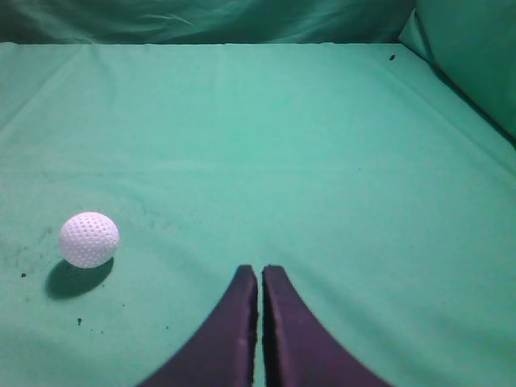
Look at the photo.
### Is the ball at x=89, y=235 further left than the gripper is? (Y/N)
Y

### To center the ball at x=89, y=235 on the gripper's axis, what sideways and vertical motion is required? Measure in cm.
left: 10.7 cm, then down: 6.9 cm

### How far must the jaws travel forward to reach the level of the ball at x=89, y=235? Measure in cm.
12.6 cm

